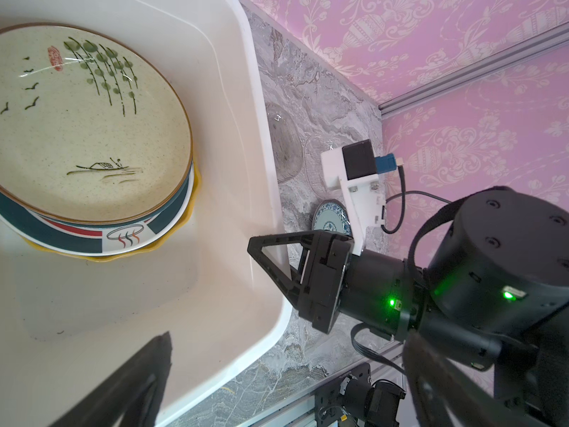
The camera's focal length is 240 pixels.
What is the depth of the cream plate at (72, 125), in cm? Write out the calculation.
True size ≈ 16.9 cm
Opposite edges: (36, 211), (104, 37)
Size in the image = √((104 - 36)² + (211 - 37)²) = 187 px
Depth = focal length · true size / size in the image = 240 · 16.9 / 187 = 21.7 cm
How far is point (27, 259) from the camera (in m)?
0.245
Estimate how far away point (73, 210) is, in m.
0.227
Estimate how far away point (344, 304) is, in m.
0.192
